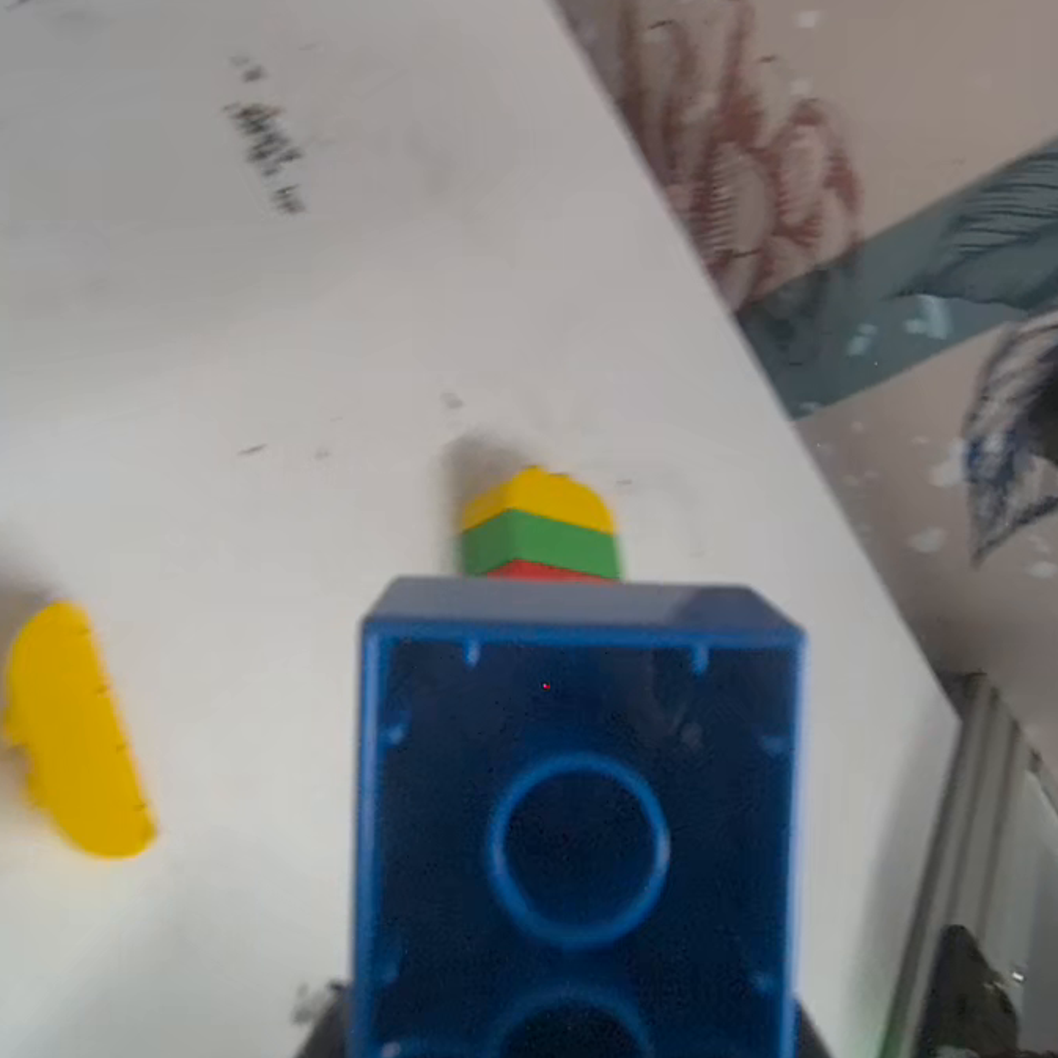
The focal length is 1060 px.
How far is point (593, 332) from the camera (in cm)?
55.8
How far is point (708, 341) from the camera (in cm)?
64.3
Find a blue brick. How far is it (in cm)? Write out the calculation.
Position in the image: (579, 717)
Edges: (352, 988), (789, 998)
Apparent size = √((789 - 352)² + (998 - 988)²) = 437 px
Physical size ≈ 3.1 cm
Depth = focal length × physical size / apparent size = 1060 × 3.1 / 437 = 7.5 cm
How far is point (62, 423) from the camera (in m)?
0.327
